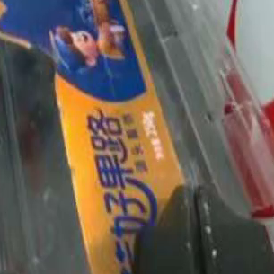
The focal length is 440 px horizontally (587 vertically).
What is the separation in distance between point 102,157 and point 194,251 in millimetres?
49

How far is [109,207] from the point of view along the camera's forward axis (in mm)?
147

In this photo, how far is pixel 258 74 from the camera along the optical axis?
22.8 centimetres

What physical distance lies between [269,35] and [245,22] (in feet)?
0.056

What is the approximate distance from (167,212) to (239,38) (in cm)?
13.0

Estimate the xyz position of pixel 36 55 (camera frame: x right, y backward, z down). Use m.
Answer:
(-0.039, -0.175, -0.024)

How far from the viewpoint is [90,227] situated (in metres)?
0.143

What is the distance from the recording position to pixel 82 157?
0.153 metres

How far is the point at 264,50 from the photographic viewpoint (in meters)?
0.225

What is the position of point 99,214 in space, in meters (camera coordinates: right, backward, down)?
(-0.012, -0.145, 0.019)

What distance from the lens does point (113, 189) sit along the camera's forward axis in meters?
0.150

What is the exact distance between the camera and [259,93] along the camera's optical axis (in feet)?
0.752

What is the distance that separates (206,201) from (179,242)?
0.064 feet

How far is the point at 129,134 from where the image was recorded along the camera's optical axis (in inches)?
6.36

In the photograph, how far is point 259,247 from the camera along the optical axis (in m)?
0.117

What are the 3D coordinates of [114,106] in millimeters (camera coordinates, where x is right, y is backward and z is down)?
(-8, -166, -8)
